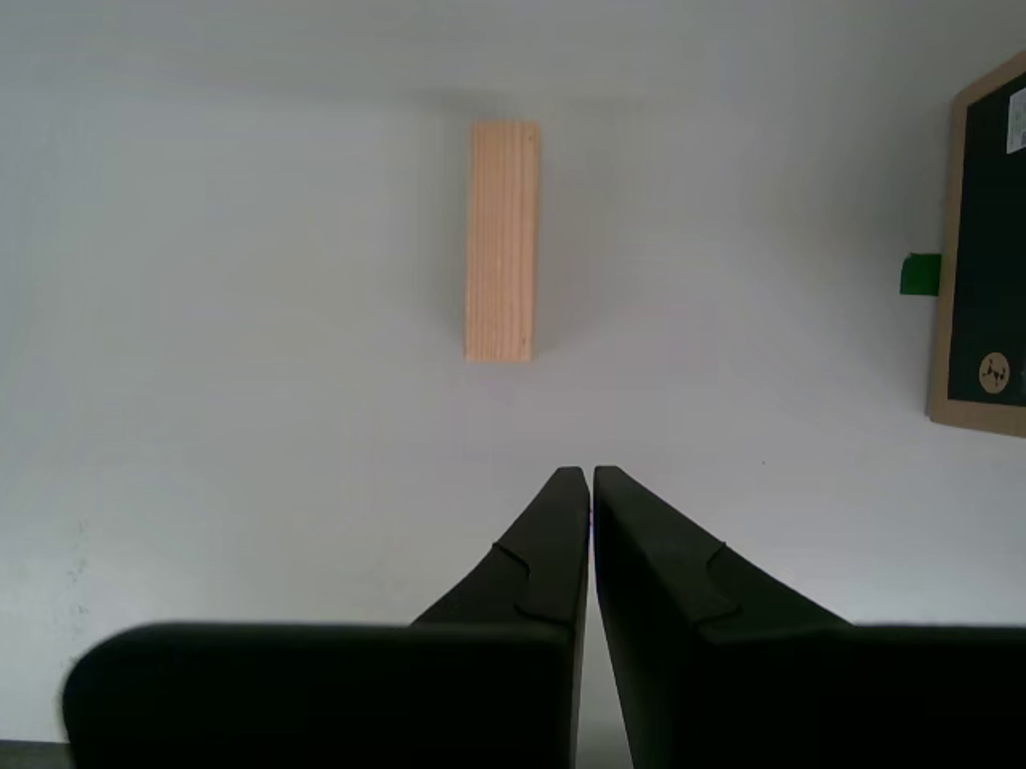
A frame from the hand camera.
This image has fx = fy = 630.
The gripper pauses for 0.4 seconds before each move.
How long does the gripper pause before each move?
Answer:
0.4 seconds
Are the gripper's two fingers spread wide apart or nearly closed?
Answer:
Nearly closed
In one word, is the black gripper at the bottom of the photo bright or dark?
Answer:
Dark
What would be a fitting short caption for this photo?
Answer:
Wooden block below a robot gripper
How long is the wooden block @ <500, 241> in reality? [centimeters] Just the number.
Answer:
12.2
